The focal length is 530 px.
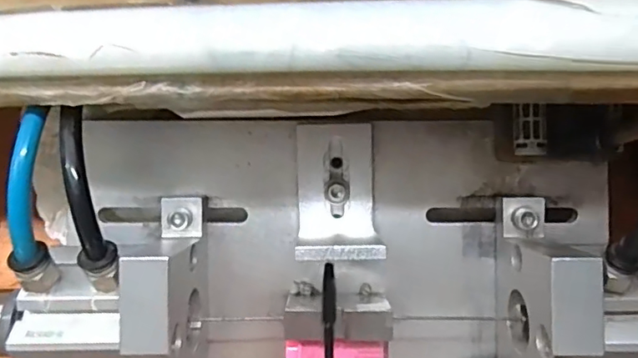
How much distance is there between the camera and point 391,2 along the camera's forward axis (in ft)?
0.61

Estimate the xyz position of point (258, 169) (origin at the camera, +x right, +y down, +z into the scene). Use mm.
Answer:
(-31, -5, 274)

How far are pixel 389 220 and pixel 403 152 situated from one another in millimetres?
36

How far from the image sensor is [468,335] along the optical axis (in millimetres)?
273

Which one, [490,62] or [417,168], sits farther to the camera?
[417,168]

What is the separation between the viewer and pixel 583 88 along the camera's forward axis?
190 millimetres

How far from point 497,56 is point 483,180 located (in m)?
0.10

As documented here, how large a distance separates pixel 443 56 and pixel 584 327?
0.386ft

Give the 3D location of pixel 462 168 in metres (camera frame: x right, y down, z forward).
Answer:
(0.073, -0.006, 0.273)

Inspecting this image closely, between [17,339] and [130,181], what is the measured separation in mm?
92

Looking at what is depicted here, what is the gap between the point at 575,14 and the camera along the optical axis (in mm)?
179

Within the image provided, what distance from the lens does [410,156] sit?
0.896 ft

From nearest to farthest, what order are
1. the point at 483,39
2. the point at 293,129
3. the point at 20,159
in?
the point at 483,39 → the point at 20,159 → the point at 293,129

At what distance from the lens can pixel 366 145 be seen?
266 millimetres

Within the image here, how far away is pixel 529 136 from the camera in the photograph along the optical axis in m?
0.25

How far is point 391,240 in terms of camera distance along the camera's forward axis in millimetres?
274

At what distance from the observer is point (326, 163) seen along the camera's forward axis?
268 mm

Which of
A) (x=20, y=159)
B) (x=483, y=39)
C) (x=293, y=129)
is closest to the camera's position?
(x=483, y=39)

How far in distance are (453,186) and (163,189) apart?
150 mm

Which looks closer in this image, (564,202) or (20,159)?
(20,159)

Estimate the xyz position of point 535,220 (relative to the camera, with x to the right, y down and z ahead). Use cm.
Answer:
(10.4, 2.0, 25.6)

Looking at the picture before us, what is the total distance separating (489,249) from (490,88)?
0.11 m

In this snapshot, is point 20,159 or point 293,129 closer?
point 20,159
